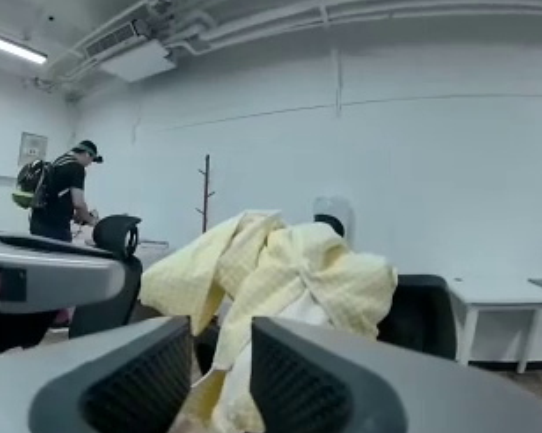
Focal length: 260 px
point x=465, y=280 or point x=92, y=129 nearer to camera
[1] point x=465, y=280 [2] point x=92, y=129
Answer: 1
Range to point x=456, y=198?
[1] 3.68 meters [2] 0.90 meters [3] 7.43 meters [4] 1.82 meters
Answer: 4
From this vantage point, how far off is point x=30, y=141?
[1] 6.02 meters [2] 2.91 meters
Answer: 2
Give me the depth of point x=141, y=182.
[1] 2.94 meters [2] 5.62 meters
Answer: 1
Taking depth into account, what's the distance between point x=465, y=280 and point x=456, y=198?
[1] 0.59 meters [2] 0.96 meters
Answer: 1
